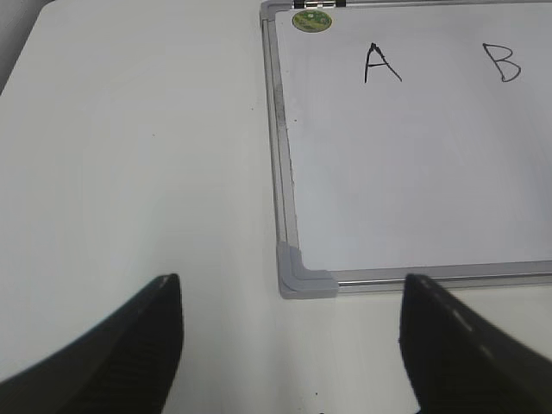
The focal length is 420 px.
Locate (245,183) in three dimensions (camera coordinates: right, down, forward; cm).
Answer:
(-3.1, -1.0, 42.9)

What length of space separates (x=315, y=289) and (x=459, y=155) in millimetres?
222

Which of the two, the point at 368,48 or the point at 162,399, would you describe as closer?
the point at 162,399

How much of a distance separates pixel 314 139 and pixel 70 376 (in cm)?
40.8

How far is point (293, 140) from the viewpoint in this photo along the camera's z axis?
46.1 centimetres

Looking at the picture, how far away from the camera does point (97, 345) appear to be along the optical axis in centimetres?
8.2

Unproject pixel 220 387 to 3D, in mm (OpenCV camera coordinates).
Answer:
(-41, 143, 314)

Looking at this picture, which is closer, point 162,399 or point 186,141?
point 162,399

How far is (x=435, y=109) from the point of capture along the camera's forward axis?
493mm

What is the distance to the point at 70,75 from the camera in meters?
0.523

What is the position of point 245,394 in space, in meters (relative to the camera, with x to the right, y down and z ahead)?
(-0.022, 0.147, 0.312)

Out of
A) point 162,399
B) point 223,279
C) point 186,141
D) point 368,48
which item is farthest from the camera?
point 368,48

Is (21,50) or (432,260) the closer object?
(432,260)

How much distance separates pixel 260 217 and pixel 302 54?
10.09 inches

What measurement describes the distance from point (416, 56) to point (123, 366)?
55.7 cm

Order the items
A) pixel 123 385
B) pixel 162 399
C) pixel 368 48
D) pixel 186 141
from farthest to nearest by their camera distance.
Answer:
pixel 368 48
pixel 186 141
pixel 162 399
pixel 123 385

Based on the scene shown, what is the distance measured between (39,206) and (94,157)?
0.072m

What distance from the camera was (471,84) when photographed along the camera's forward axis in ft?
1.706

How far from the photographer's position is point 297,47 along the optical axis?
56.1cm

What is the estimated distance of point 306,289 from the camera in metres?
0.355

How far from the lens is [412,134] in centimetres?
46.8

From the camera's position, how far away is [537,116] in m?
0.489

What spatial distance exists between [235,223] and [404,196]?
0.167 m
